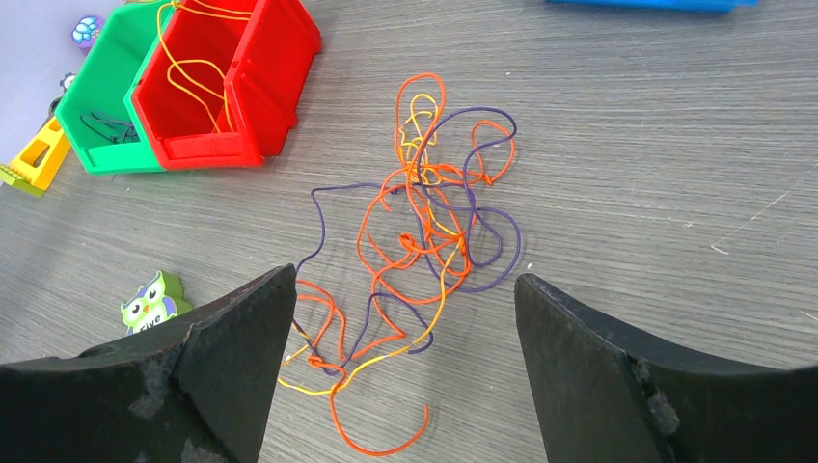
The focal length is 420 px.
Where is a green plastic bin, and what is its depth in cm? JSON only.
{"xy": [100, 86], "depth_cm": 43.6}
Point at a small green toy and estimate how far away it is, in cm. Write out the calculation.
Position in the image: (157, 304)
Edges: (123, 313), (181, 288)
Size in pixels = √((181 − 123)² + (313 − 288)²) = 63 px
Real size ≈ 5.1 cm
Depth = focal length × real size ÷ size in pixels = 420 × 5.1 ÷ 63 = 34.0 cm
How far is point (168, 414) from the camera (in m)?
0.073
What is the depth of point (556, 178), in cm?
26.5
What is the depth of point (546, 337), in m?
0.115
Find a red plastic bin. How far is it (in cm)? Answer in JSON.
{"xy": [262, 48], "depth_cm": 33.9}
